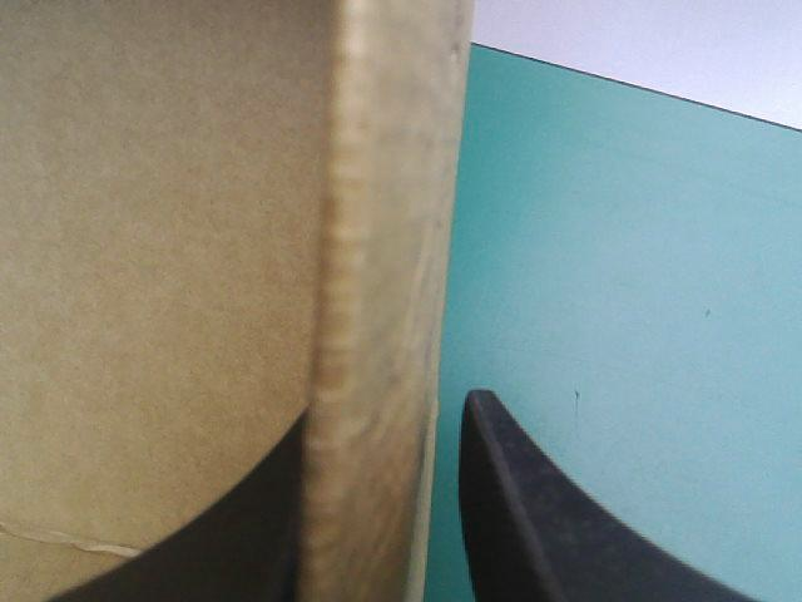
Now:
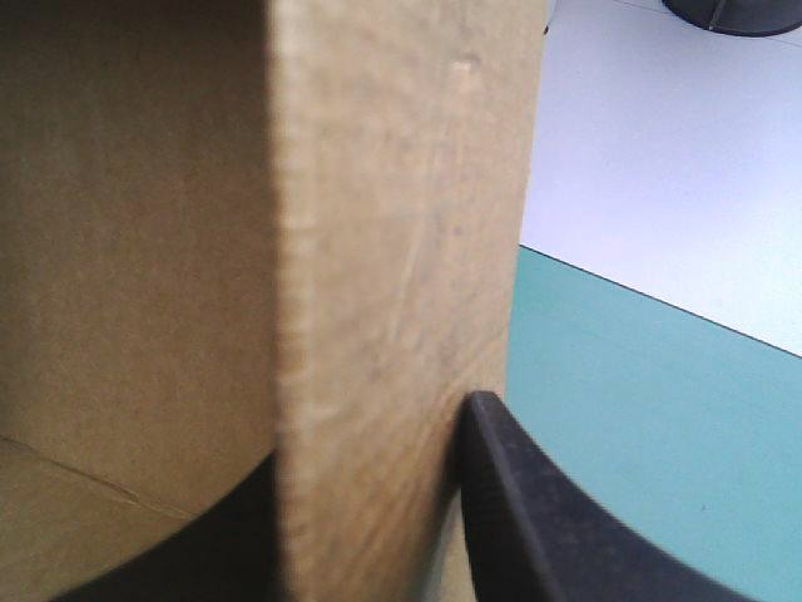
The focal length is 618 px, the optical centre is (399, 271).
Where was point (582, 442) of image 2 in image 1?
[571, 255]
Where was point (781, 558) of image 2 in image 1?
[798, 363]
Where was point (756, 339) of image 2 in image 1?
[788, 126]
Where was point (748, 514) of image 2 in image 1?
[761, 318]
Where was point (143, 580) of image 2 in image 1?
on the gripper
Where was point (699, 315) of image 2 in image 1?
[721, 106]
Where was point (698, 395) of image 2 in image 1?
[711, 195]
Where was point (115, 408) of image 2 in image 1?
out of view
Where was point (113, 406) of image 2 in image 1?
out of view
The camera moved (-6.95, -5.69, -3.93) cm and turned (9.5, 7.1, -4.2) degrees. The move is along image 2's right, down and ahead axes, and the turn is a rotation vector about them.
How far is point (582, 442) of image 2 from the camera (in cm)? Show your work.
Same point in image 1: (571, 255)
Lens distortion: small
Without the rotation = (571, 255) rotated by (-9.5, -7.1, 4.2) degrees = (489, 367)
Parallax in x = 489 − 582 = -93 px
Pixels from centre = 489 − 399 = 90 px
Depth = (focal length × move right − pixels from centre × move ahead) / parallax = (618 × (-6.95) − 90 × (-3.93)) / (-93) = (-4295.1 − (-353.7)) / (-93) = -3941.4 / (-93) = 42.4 cm
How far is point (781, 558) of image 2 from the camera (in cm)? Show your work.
Same point in image 1: (798, 363)
Lens distortion: small
Without the rotation = (798, 363) rotated by (-9.5, -7.1, 4.2) degrees = (700, 487)
Parallax in x = 700 − 781 = -81 px
Pixels from centre = 700 − 399 = 301 px
Depth = (focal length × move right − pixels from centre × move ahead) / parallax = (618 × (-6.95) − 301 × (-3.93)) / (-81) = (-4295.1 − (-1182.93)) / (-81) = -3112.17 / (-81) = 38.4 cm
